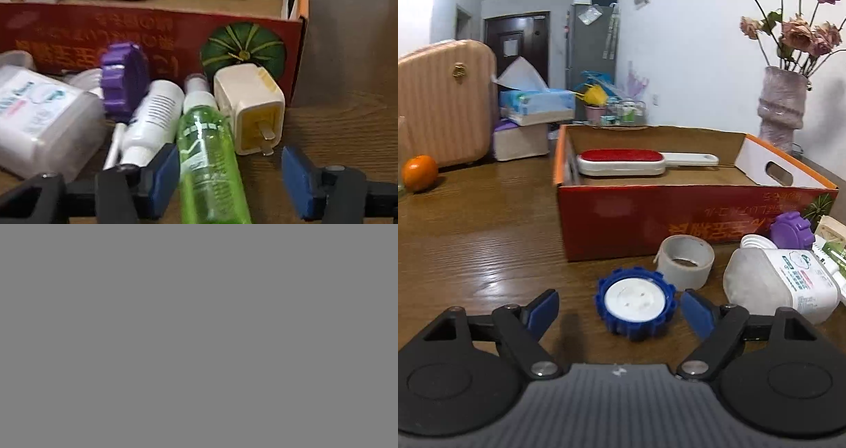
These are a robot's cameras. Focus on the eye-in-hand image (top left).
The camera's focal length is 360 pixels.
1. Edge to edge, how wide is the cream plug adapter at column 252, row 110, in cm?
3.4 cm, roughly.
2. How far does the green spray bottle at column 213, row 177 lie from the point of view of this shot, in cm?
Its depth is about 16.2 cm.
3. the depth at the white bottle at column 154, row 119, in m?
The depth is 0.203 m.
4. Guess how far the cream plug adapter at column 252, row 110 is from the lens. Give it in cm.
It's roughly 19.7 cm from the lens.
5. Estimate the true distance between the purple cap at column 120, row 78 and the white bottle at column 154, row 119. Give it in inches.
They're about 1.3 in apart.
